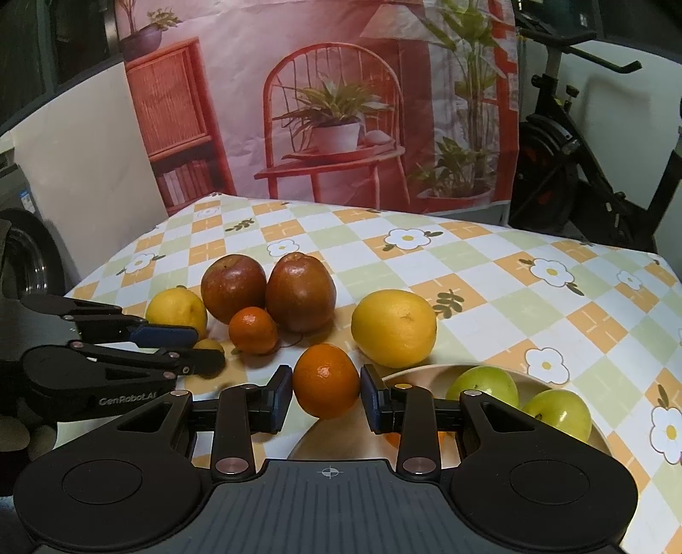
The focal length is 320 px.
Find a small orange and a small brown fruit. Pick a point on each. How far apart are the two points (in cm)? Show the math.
Small orange: at (325, 382), depth ≈ 13.5 cm
Small brown fruit: at (233, 283), depth ≈ 25.8 cm
Offset in the image plane ≈ 9.1 cm
Depth offset = 25.8 - 13.5 = 12.3 cm
Total distance = sqrt(offset in the image plane^2 + depth offset^2) = sqrt(9.1^2 + 12.3^2) = 15.3 cm
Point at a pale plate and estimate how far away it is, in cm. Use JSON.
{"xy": [344, 437], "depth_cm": 17.7}
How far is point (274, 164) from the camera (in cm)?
83.7
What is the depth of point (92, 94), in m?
0.739
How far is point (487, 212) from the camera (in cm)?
112.2
